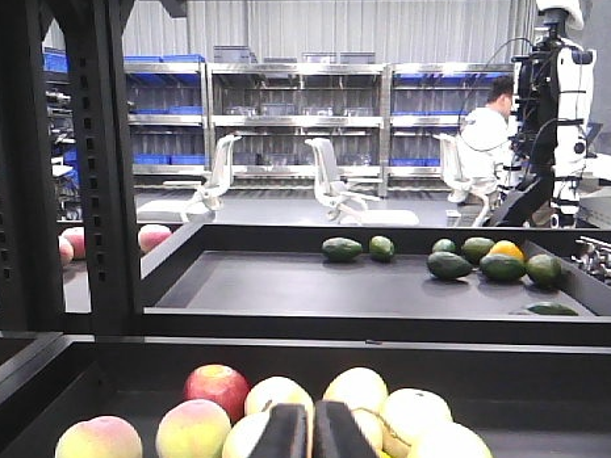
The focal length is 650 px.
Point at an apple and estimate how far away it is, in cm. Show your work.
Location: (100, 449)
Endpoints: (54, 457), (142, 457)
Span in the image = 142 − 54 = 88 px
Actual span ≈ 8.1 cm
Distance = focal length × actual span / span in the image = 650 × 8.1 / 88 = 59.8 cm
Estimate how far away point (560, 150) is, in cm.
233.3
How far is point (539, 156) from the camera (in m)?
2.409
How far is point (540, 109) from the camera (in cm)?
236.5
